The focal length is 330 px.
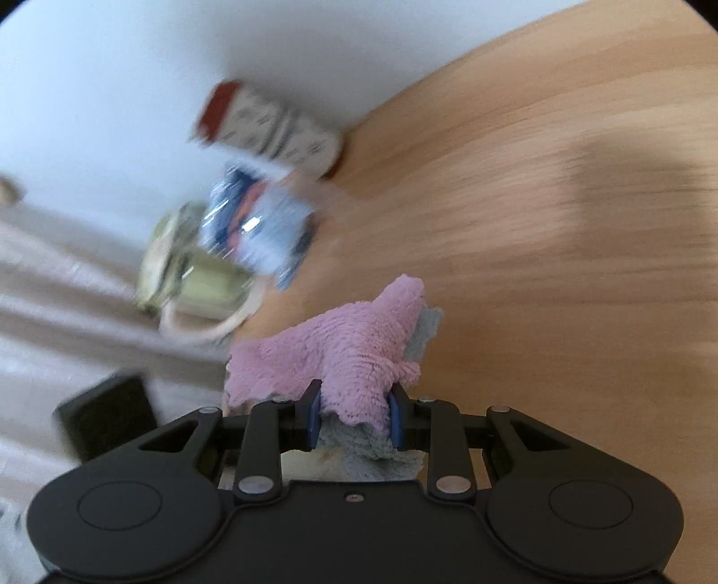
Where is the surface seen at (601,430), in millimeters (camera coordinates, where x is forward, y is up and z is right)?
(111, -53, 105)

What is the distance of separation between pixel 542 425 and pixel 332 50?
0.358 m

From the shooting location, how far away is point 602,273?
126 mm

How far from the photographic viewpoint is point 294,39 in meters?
0.247

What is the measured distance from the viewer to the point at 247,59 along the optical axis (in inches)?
10.81

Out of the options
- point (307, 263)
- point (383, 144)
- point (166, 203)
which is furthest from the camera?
point (166, 203)

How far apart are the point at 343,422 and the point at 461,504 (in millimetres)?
62

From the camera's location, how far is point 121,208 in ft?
2.280

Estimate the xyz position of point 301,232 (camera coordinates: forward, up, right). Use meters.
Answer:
(0.403, 0.098, -0.077)

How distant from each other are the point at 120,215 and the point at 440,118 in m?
0.905

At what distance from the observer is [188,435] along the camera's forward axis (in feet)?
0.248

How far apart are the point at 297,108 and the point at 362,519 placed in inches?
17.27

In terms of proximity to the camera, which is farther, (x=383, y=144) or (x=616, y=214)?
(x=383, y=144)

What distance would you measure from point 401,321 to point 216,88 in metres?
0.337

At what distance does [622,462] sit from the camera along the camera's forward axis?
51mm

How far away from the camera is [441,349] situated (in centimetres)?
20.2

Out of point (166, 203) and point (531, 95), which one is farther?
point (166, 203)

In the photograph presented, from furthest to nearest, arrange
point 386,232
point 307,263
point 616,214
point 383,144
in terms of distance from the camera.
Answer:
point 307,263
point 383,144
point 386,232
point 616,214

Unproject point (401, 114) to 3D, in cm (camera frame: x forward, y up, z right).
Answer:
(30.4, 20.5, 4.1)

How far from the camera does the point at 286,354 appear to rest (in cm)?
14.6

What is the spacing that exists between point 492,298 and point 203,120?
339 millimetres

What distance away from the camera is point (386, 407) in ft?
0.364

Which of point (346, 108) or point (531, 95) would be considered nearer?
point (531, 95)
